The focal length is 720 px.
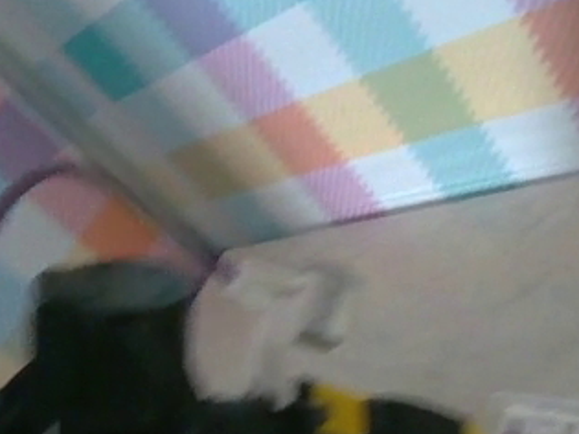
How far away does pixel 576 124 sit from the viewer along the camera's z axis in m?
0.630

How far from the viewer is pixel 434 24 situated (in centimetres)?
62.7

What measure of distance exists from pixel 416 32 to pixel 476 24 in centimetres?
5.6

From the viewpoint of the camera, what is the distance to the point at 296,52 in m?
0.724

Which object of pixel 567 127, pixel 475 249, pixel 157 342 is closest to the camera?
pixel 157 342

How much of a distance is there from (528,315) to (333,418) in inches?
11.38

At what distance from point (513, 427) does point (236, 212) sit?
601mm

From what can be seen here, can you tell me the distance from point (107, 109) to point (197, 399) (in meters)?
0.660

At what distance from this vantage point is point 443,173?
0.751 meters

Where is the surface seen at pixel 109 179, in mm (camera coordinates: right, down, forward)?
(-243, -48, 1012)

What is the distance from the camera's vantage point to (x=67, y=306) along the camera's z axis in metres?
0.300

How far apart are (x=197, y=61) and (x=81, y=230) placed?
1.008ft

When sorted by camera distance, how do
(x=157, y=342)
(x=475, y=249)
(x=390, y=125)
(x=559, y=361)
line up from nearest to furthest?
(x=157, y=342), (x=559, y=361), (x=475, y=249), (x=390, y=125)

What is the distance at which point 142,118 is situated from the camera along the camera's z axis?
92.3cm

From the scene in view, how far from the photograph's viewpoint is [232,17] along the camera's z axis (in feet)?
2.389

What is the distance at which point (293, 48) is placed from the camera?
72.3 cm

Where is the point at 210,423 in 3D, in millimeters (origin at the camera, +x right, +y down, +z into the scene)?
(-38, 100, 343)

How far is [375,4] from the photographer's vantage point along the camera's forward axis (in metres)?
0.639

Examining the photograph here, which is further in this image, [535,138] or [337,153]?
[337,153]

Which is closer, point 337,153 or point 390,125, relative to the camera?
point 390,125

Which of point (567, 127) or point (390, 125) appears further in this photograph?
point (390, 125)

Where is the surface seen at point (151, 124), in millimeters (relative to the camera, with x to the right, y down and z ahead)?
(-168, -112, 925)

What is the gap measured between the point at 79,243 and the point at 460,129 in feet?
1.739
